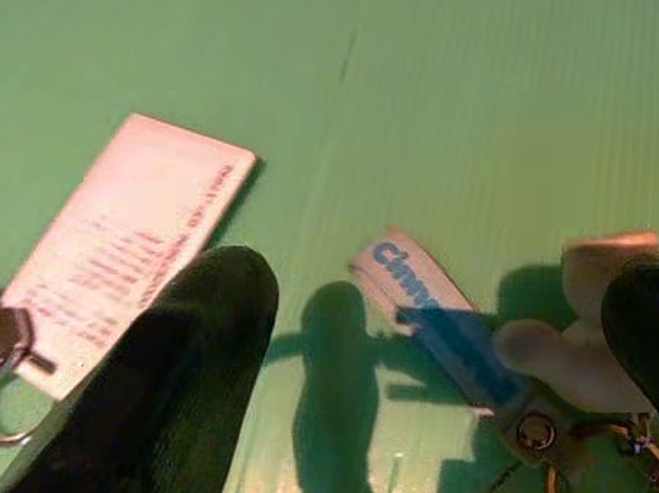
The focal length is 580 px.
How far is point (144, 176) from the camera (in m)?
0.16
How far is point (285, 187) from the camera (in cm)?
15.5
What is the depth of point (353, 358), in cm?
13.4
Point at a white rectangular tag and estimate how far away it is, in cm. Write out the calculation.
Location: (151, 200)
Edge pixels: (24, 379), (198, 134)
Size in pixels = sqrt((198 - 24)^2 + (379 - 134)^2) = 301 px
True size: about 7.6 cm
Depth = focal length * true size / size in pixels = 580 * 7.6 / 301 = 14.6 cm
